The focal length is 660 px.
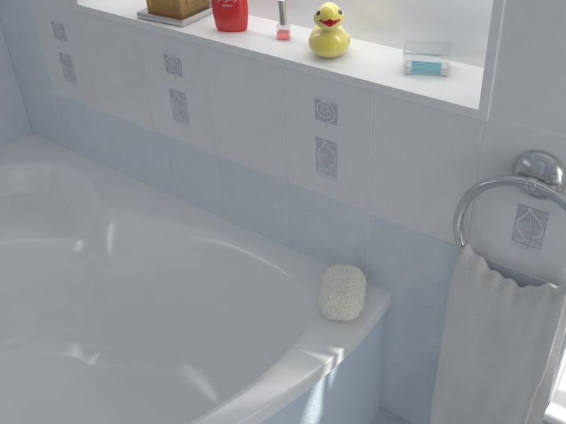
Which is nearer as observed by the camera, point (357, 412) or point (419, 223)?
point (419, 223)

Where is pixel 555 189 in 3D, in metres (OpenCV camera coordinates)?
(0.51, -0.04, 1.21)

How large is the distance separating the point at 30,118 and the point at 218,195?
3.08 feet

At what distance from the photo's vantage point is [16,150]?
2398 millimetres

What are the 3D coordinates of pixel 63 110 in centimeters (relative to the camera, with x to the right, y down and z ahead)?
(-75, -35, 228)

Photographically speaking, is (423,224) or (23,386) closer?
(423,224)

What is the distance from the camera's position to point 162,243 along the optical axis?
1988mm

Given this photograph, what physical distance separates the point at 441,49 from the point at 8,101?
1.64 m

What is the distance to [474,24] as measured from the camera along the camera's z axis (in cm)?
140

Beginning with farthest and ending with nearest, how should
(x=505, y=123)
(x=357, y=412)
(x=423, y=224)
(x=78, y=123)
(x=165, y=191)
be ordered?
(x=78, y=123), (x=165, y=191), (x=357, y=412), (x=423, y=224), (x=505, y=123)

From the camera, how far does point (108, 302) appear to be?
2060mm

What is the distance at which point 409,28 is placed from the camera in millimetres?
1506

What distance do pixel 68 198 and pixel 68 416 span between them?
724 millimetres

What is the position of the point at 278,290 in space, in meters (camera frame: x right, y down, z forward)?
(-0.01, 0.21, 1.80)

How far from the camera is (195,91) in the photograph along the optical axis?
1790 mm

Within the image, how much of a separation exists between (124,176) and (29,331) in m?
0.58

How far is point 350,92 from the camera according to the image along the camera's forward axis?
1.46 m

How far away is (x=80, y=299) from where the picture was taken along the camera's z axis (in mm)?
2117

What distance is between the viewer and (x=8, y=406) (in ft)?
6.50

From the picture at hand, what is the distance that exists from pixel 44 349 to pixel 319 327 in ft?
3.39

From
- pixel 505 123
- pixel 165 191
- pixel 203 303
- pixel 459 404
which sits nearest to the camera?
pixel 505 123

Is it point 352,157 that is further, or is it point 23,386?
point 23,386

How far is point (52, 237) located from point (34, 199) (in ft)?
0.84
